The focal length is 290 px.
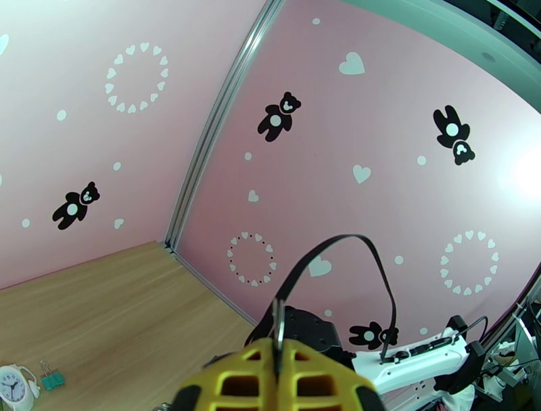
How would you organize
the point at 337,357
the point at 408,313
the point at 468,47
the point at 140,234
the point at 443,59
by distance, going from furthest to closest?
the point at 468,47, the point at 140,234, the point at 408,313, the point at 443,59, the point at 337,357

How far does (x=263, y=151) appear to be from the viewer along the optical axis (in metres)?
0.786

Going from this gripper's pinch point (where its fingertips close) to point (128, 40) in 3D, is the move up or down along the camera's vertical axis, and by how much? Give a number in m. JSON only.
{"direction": "up", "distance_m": 0.411}

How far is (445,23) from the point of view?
66.04 inches

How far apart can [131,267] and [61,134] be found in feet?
1.469

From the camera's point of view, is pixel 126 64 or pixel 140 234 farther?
pixel 140 234

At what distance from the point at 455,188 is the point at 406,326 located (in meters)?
0.388

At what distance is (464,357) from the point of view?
290mm

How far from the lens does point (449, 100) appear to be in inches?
21.51

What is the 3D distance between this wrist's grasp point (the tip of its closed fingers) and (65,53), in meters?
0.587

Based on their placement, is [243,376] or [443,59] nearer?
[243,376]

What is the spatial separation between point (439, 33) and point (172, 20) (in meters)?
2.357

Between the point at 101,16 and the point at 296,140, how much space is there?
1.918 feet

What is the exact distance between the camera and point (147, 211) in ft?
2.662

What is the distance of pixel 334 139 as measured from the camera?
2.281ft

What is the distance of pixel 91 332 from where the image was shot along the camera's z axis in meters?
0.484

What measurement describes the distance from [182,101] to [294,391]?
0.766m

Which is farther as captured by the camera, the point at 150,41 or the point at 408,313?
the point at 408,313

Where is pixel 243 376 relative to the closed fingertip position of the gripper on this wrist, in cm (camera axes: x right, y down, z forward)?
(-1.2, -0.2, -2.1)

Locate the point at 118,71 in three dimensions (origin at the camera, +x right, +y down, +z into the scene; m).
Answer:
(-0.345, -0.302, 0.477)

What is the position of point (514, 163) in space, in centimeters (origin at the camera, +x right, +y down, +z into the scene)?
(57.6, -11.7, 48.7)

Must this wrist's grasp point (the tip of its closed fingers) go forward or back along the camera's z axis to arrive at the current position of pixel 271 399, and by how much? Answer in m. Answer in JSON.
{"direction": "back", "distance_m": 0.032}

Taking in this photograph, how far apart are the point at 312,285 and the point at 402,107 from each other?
53.3cm

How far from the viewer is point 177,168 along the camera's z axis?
83.3cm

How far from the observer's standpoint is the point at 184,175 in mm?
874

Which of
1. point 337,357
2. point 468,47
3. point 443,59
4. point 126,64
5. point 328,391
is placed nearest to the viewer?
point 328,391

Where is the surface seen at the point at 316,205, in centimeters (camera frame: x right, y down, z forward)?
(9.8, -1.6, 74.0)
